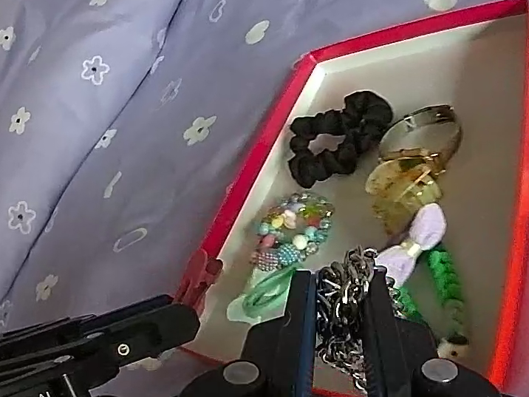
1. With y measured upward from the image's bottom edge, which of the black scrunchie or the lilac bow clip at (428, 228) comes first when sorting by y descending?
the black scrunchie
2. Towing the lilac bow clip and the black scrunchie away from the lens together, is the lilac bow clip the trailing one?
yes
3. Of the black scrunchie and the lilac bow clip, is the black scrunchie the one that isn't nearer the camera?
yes
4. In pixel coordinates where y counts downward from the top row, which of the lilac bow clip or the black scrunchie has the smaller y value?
the black scrunchie
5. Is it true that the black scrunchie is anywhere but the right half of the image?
no
